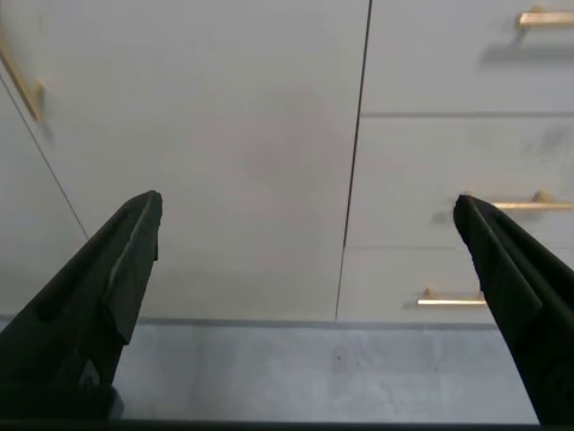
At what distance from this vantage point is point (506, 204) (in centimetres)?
41.4

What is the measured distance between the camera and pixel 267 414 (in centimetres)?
61.5

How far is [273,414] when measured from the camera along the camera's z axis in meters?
0.615

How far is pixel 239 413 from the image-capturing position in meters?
0.627

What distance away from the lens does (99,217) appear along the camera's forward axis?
0.472m

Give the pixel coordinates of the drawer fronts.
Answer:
[499, 156]
